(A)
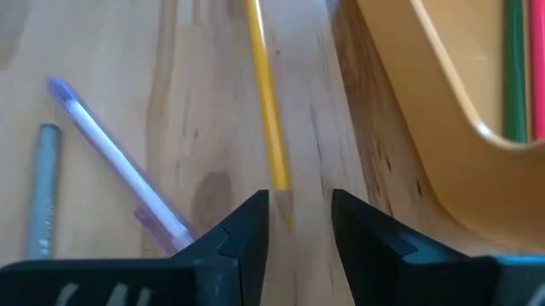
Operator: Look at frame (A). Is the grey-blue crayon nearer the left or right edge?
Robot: left
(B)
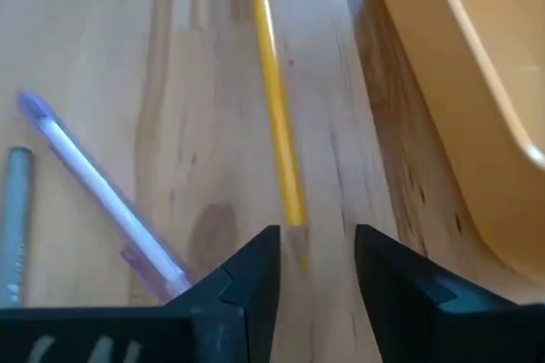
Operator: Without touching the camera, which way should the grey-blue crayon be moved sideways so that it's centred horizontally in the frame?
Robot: right
